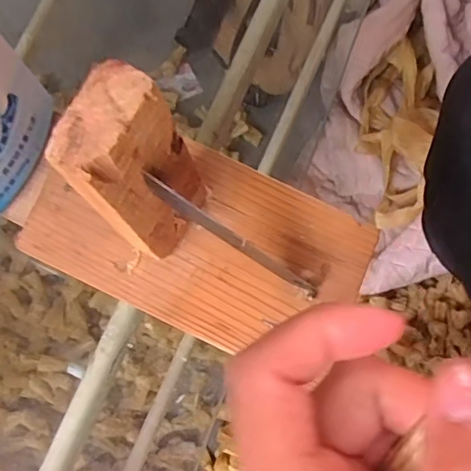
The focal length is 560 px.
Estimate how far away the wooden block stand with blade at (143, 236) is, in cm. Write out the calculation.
Edges: (62, 114), (352, 301)
Physical size ~ 14.2 cm
Apparent size = sqrt((352 - 62)**2 + (301 - 114)**2) = 345 px
Depth = focal length * physical size / apparent size = 560 * 14.2 / 345 = 23.0 cm
